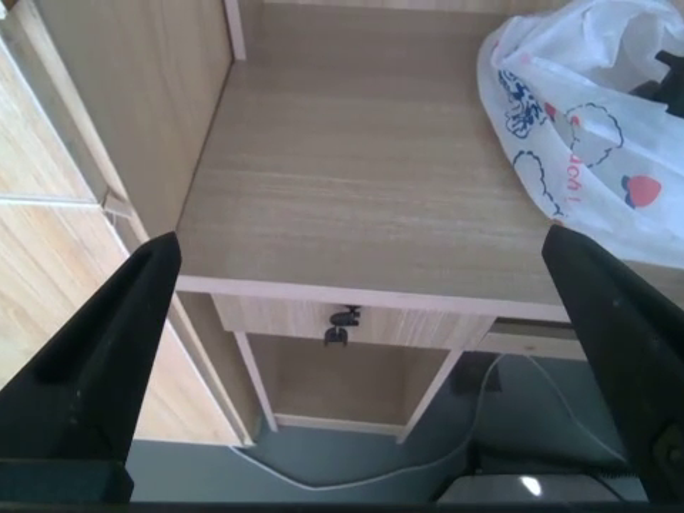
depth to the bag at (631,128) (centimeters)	38.5
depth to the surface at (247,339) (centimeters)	58.4
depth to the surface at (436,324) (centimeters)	47.8
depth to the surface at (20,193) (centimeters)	30.2
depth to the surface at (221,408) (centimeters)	69.3
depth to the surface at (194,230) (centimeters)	43.2
